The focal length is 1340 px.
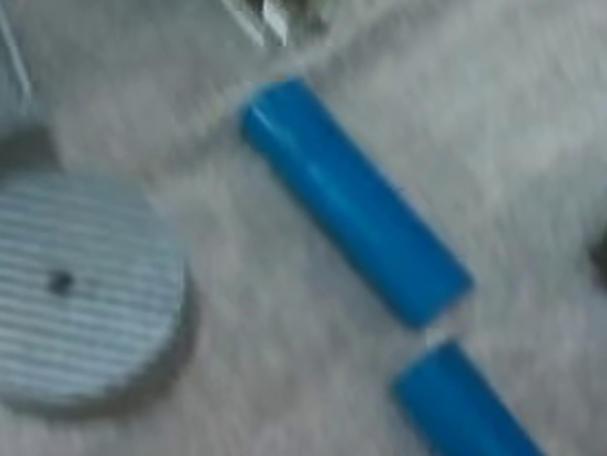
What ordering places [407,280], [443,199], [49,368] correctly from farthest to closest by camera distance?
[443,199] > [407,280] > [49,368]

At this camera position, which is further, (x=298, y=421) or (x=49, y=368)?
(x=298, y=421)

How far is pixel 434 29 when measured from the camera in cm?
32.7

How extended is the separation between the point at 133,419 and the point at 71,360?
2.9 centimetres

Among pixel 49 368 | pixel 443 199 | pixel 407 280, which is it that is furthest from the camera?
pixel 443 199

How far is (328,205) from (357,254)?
0.012m

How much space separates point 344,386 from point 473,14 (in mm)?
99

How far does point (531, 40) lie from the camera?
32.6 cm

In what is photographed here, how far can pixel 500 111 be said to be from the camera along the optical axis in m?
0.320

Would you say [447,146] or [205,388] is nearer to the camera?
[205,388]

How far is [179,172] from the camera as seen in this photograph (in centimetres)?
31.4

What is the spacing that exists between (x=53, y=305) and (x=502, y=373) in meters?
0.097

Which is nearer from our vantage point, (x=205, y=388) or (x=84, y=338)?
(x=84, y=338)

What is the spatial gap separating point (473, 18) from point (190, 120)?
73mm

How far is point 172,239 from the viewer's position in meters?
0.279

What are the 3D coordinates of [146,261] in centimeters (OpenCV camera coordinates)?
(-3.1, 0.7, 27.7)

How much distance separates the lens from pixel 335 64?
32.2 centimetres

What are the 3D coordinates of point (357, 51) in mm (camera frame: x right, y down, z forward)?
(13, -42, 323)

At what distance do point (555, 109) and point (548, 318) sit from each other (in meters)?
0.053

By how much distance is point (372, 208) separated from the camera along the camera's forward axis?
29.5cm

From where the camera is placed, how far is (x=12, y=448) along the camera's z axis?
292 millimetres

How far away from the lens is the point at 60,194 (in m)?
0.283

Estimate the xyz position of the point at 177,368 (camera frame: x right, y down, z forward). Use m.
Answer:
(-0.027, 0.030, 0.293)
